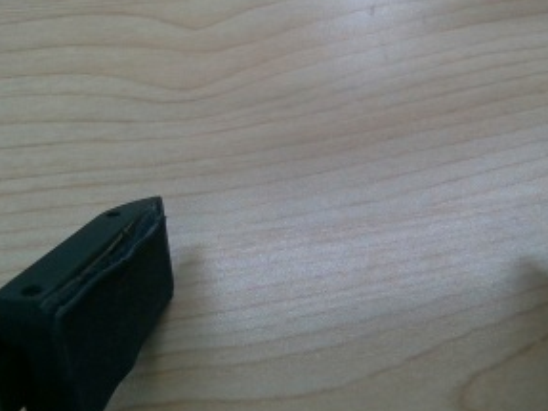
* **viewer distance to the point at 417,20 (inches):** 5
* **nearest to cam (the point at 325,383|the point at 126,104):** point at 325,383
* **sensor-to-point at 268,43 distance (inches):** 5
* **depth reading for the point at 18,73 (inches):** 5
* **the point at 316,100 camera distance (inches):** 5
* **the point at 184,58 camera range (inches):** 5
